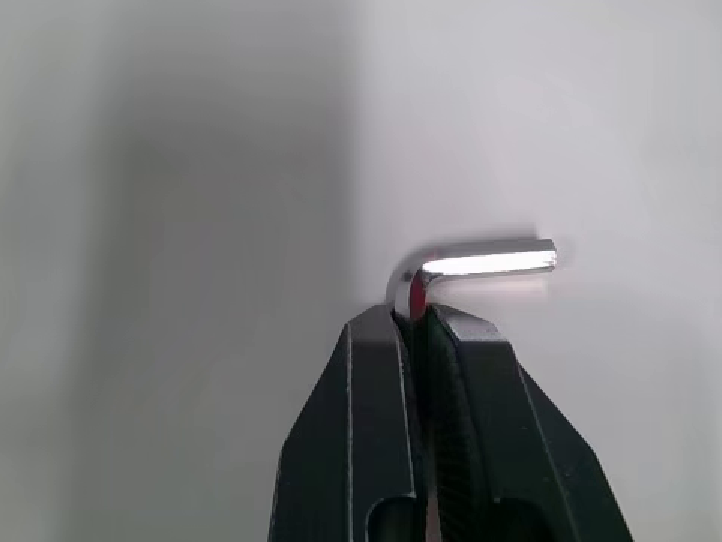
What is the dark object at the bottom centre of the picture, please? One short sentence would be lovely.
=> It is a pair of black gripper jaws.
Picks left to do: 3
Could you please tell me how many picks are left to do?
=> 3 picks
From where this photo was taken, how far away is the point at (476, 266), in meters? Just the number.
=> 0.103
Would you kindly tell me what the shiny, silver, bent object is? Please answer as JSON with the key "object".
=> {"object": "hex key"}
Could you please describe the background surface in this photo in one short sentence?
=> It is a plain, smooth, pale grey or white surface with a soft shadow on the left.
